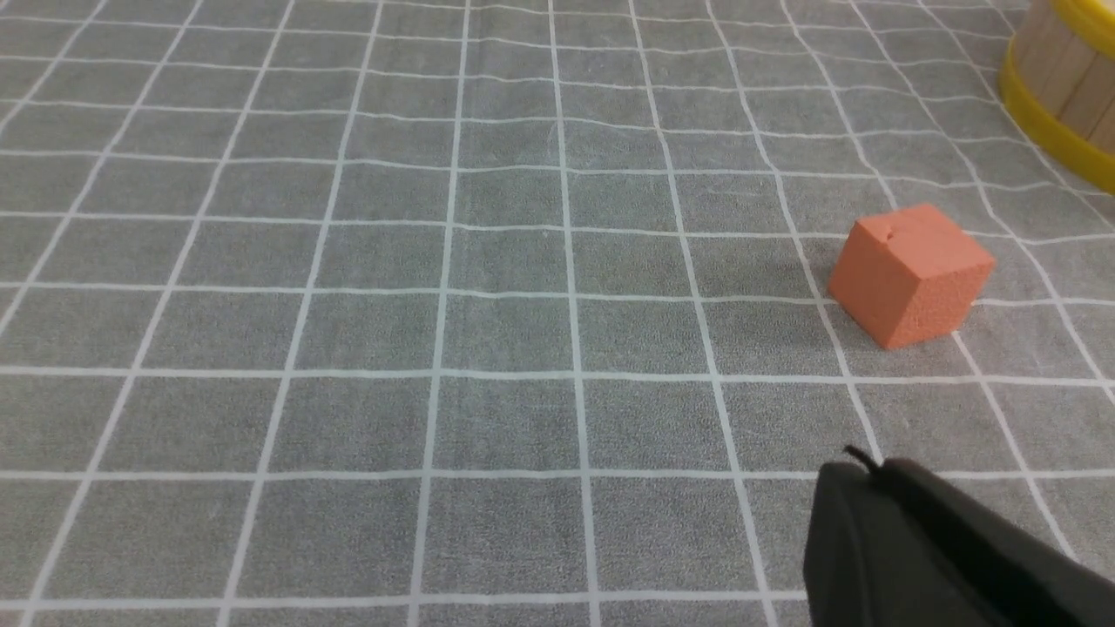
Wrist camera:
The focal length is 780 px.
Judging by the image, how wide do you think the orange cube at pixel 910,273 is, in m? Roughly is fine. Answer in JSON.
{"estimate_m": 0.06}

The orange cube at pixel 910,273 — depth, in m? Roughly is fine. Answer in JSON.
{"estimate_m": 0.27}

